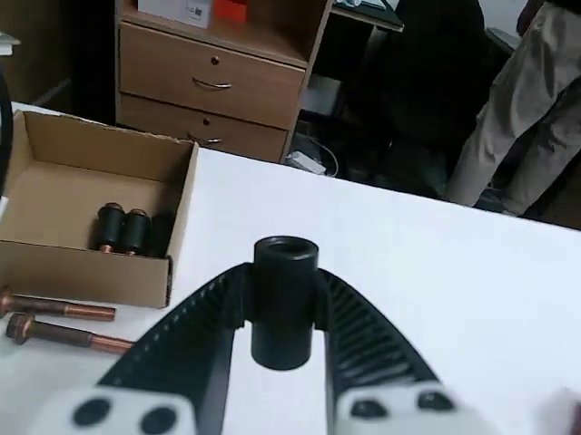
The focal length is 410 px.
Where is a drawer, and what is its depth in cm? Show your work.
Location: (164, 67)
Opposite edges: (120, 56), (298, 99)
Apparent size = √((298 − 120)² + (99 − 56)²) = 183 px
True size ≈ 40.3 cm
Depth = focal length × true size / apparent size = 410 × 40.3 / 183 = 90.3 cm
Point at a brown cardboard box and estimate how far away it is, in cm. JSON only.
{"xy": [73, 165], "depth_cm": 35.9}
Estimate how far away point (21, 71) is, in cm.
93.9
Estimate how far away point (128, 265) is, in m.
0.256
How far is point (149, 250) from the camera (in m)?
0.309
